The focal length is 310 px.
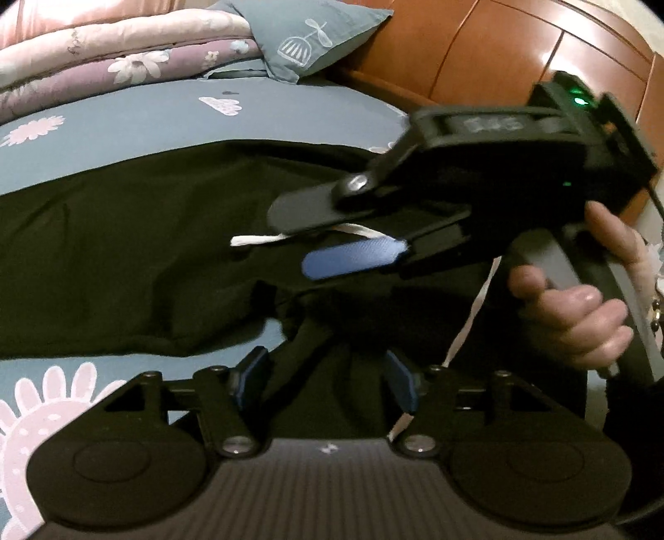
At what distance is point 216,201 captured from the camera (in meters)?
0.262

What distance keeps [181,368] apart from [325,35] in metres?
0.901

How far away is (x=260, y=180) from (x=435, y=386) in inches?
10.56

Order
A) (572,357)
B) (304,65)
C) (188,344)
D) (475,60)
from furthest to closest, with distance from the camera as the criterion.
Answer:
(304,65) > (475,60) > (188,344) > (572,357)

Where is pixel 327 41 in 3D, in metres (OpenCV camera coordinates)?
(-0.001, -0.670, 0.677)

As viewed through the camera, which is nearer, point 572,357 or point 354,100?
point 572,357

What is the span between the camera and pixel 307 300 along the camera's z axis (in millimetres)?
207

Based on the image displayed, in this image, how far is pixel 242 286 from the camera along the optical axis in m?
0.201

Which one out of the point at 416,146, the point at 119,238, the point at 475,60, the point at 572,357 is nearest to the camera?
the point at 416,146

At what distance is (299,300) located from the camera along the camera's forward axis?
205 mm

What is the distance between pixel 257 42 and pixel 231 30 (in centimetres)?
9.4

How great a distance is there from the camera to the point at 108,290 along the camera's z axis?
0.572ft

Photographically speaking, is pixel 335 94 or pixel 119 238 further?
pixel 335 94

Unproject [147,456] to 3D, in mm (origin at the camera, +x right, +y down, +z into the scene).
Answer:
(-39, 38, 50)

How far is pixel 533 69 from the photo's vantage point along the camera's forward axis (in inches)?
19.17

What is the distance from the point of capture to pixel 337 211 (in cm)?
10.4

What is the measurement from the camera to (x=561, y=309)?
97 mm

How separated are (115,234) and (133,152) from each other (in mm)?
178

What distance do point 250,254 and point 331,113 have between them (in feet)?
1.599

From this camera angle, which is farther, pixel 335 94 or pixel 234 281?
pixel 335 94

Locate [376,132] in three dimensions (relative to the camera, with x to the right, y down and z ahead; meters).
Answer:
(0.096, -0.290, 0.554)

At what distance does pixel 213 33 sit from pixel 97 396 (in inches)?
36.63

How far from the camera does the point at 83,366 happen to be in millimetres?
139
